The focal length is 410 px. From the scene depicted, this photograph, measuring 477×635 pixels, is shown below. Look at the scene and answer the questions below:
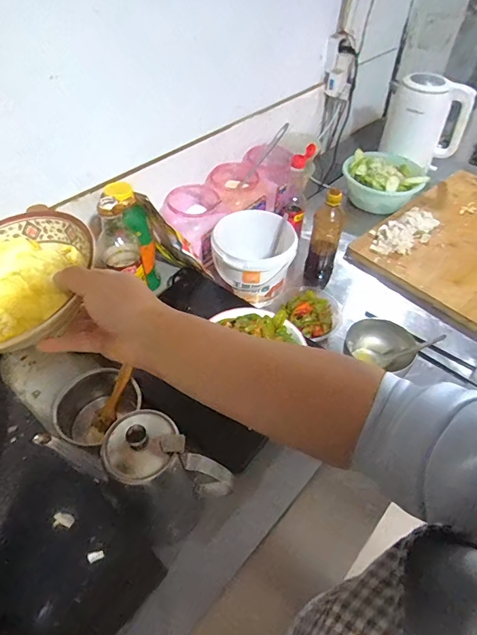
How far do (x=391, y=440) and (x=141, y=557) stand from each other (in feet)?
1.14

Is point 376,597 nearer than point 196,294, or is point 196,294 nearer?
point 376,597

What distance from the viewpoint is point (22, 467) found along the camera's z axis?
517 mm

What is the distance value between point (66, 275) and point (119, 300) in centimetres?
6.1

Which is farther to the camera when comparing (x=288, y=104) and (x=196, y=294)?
(x=288, y=104)

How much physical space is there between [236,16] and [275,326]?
1.02 m

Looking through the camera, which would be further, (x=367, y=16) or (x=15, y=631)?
(x=367, y=16)

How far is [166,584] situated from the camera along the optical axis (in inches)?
21.43

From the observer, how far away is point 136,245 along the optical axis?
765mm

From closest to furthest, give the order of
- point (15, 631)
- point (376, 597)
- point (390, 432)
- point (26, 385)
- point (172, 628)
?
point (376, 597) < point (390, 432) < point (15, 631) < point (172, 628) < point (26, 385)

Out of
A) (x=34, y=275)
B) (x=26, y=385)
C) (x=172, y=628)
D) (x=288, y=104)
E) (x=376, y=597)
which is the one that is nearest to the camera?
(x=376, y=597)

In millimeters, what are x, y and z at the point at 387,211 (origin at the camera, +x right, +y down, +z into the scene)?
(399, -284, 1094)

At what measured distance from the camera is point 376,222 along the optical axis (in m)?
1.13

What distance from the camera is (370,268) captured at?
961 millimetres

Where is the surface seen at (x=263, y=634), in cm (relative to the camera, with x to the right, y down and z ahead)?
(4.5, 58.0, 74.7)

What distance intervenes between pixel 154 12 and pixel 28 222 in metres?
1.16

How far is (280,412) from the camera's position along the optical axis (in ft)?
1.12

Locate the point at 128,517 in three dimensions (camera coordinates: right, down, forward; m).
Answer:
(-0.138, 0.252, 0.515)

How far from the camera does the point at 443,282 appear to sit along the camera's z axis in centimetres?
91.0

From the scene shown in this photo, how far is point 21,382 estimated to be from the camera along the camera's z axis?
73.5cm

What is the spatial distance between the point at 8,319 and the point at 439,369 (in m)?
0.74

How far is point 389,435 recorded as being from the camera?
0.31m

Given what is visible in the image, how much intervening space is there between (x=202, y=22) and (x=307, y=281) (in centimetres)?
91.5
